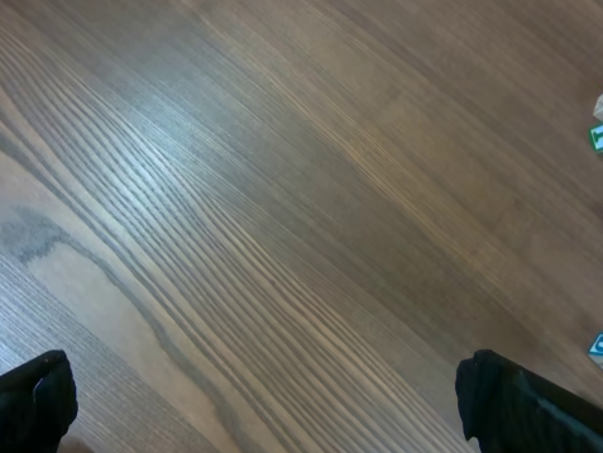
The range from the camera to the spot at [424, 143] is 43 centimetres.
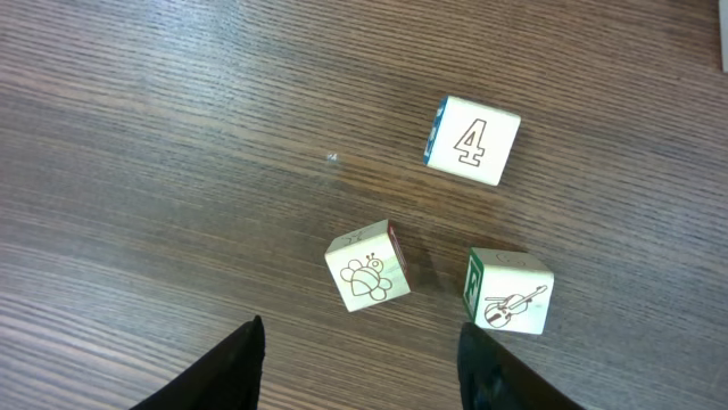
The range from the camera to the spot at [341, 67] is 18 centimetres.
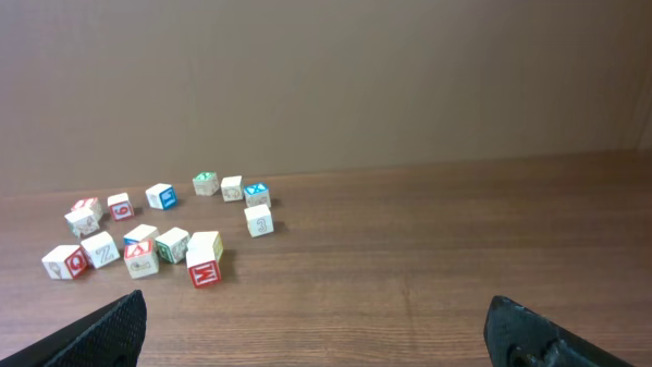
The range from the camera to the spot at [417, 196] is 53 centimetres.
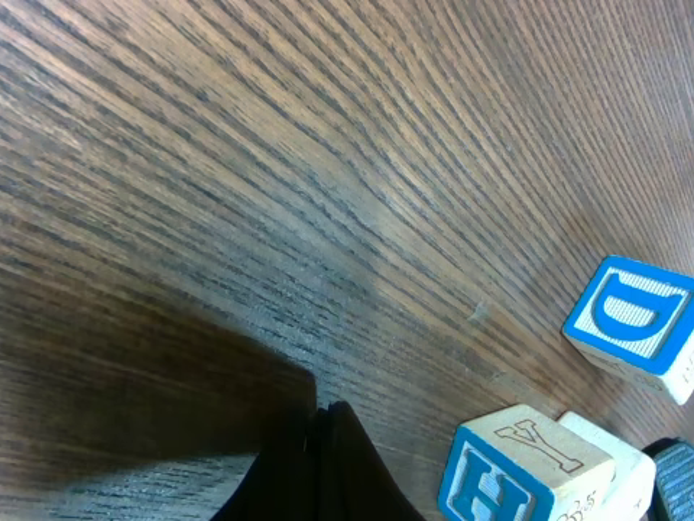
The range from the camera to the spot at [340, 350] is 10 centimetres.
